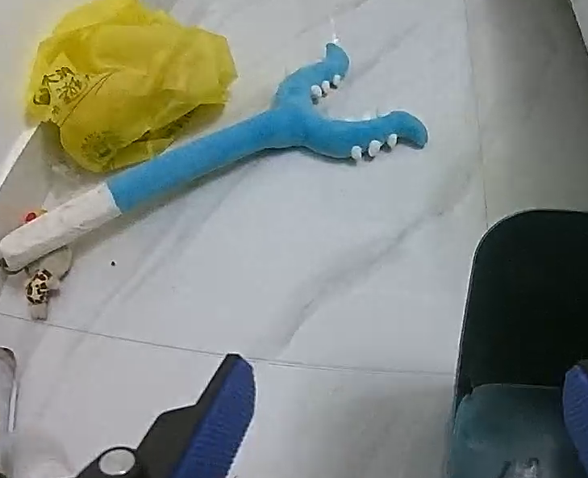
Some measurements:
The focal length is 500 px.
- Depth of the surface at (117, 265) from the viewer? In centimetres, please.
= 66.2
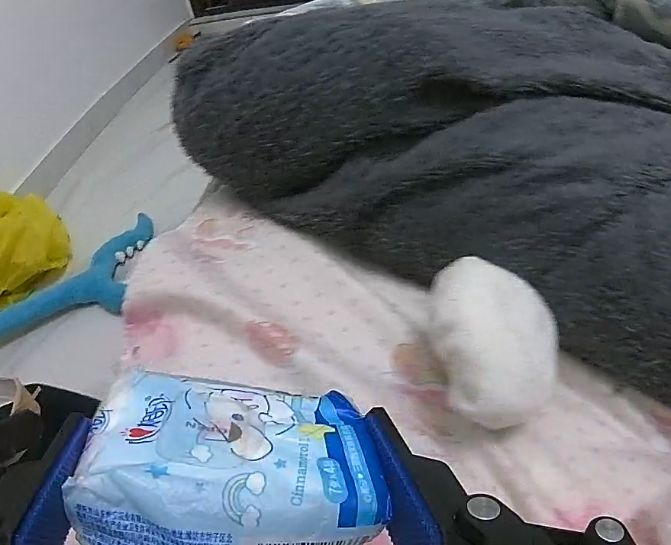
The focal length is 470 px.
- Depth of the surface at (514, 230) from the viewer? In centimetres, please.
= 20.5
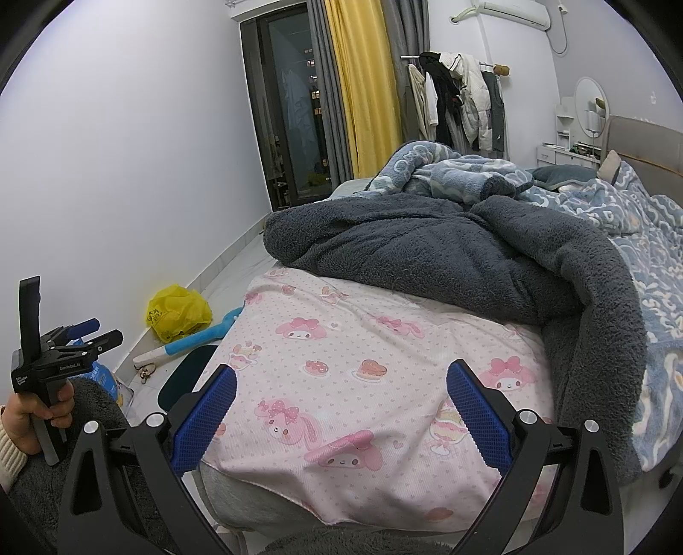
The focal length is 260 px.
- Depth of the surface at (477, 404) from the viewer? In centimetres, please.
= 7.8
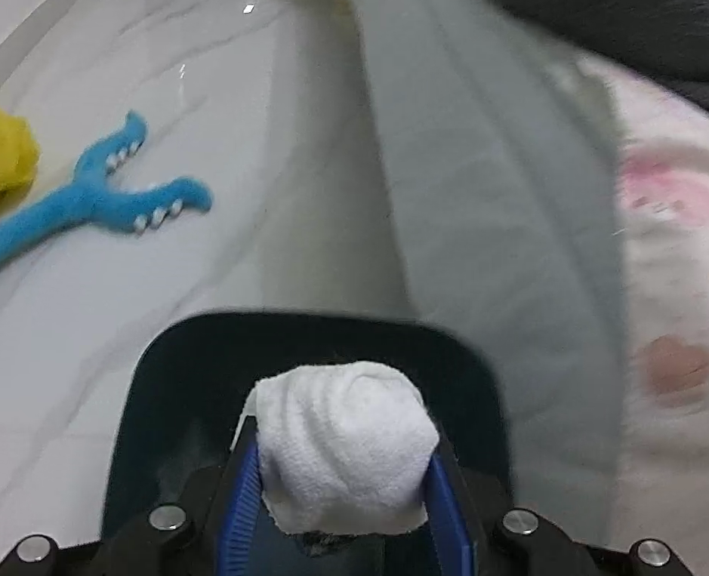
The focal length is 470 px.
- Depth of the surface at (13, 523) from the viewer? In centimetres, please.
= 38.2
